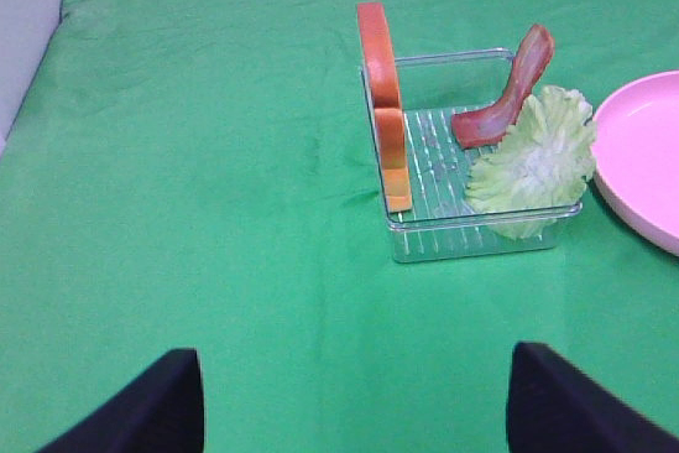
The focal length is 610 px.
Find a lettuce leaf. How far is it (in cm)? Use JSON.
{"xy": [541, 167], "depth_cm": 45.1}
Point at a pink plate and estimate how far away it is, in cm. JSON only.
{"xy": [672, 146], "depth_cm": 49.9}
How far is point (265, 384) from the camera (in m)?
0.39
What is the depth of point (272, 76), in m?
0.60
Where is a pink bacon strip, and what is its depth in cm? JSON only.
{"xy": [476, 128], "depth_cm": 53.1}
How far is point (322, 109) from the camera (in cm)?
56.1
